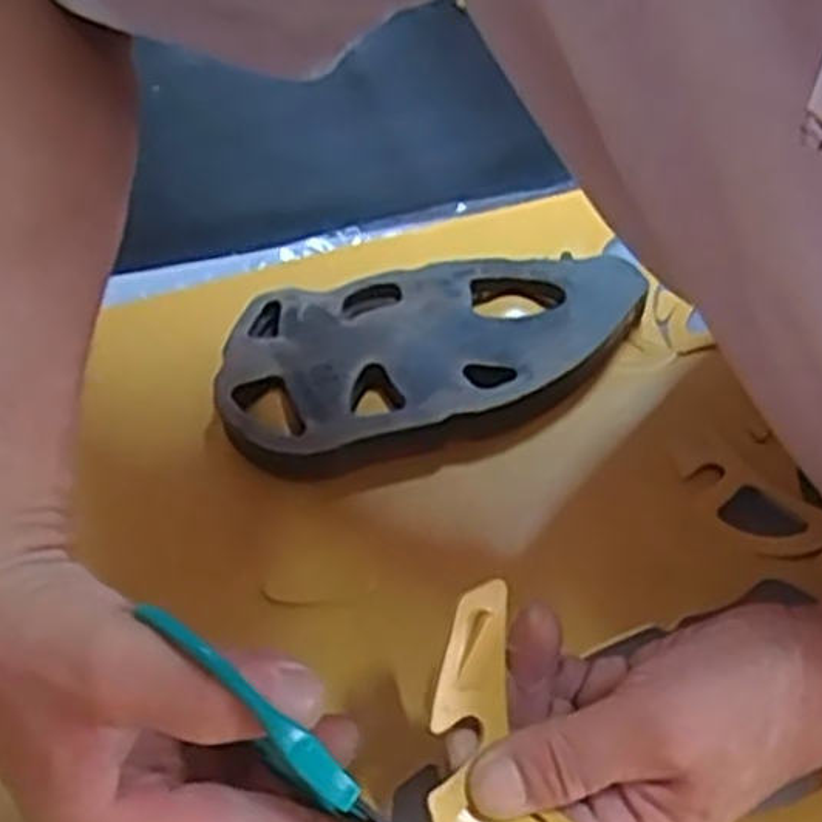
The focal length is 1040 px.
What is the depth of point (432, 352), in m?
0.51
